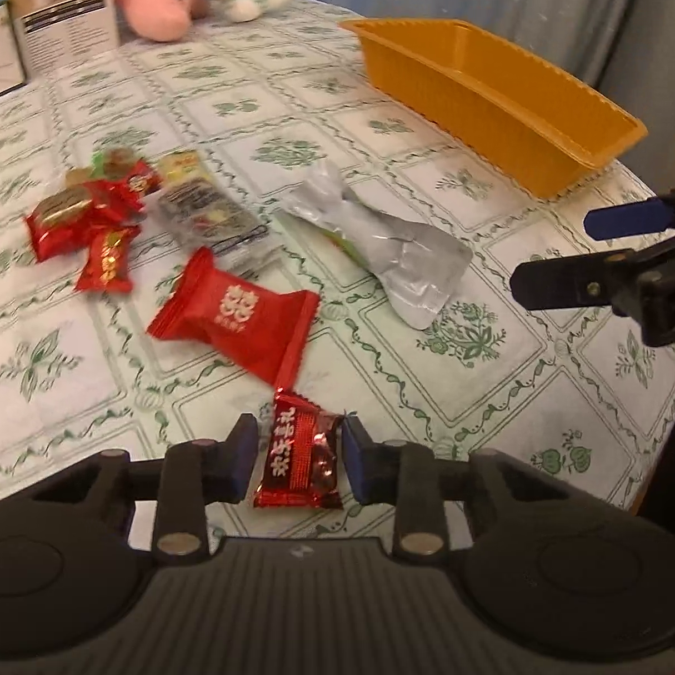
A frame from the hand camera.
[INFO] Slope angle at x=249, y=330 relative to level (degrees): 41
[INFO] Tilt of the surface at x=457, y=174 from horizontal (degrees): 0
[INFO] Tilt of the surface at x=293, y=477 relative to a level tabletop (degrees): 11
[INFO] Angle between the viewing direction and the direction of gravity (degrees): 32
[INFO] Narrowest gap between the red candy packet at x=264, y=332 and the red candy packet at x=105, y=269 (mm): 35
